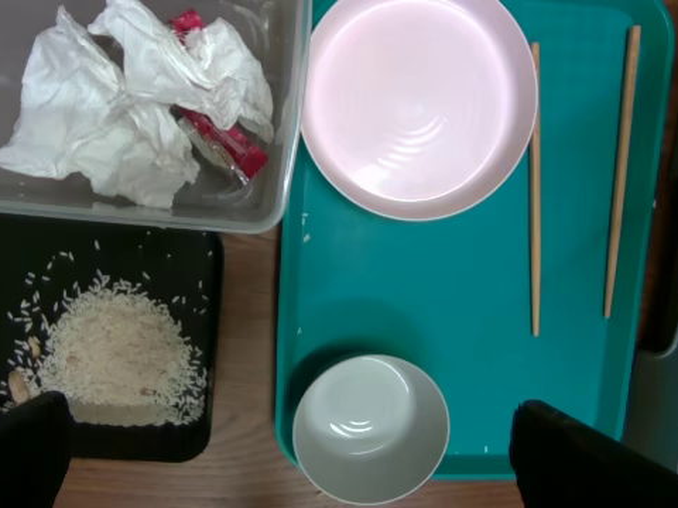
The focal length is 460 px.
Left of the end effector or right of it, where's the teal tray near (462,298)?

right

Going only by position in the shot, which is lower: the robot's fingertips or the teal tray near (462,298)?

the robot's fingertips

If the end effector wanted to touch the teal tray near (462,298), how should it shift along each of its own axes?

right by 14.2 centimetres, then down by 13.2 centimetres, then forward by 26.3 centimetres

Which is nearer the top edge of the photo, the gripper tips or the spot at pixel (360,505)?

the gripper tips

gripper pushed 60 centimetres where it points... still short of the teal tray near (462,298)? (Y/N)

N

